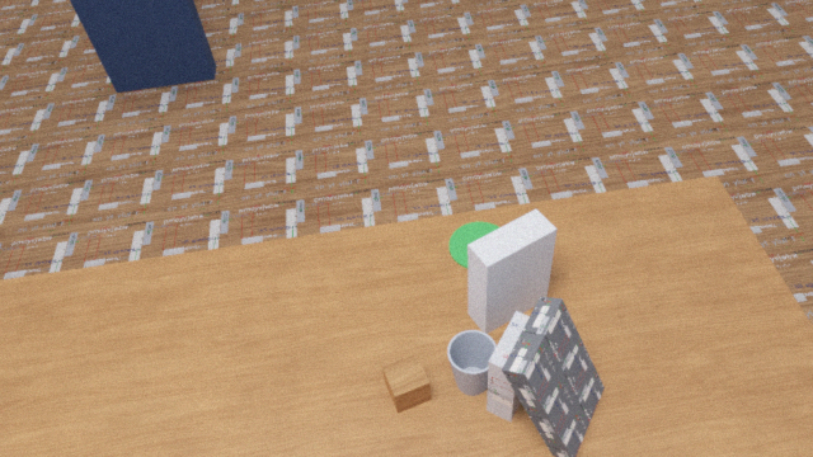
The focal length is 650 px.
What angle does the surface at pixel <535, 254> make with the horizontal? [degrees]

90°.

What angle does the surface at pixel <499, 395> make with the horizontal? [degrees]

90°.

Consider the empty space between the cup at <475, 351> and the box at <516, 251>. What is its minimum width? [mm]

45 mm.

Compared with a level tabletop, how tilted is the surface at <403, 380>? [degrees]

0°.

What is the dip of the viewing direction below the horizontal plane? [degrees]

49°.

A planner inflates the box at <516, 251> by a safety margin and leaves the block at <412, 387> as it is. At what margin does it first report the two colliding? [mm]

115 mm.

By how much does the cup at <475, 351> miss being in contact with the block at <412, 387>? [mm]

35 mm.

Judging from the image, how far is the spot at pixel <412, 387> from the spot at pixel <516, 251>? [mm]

230 mm.

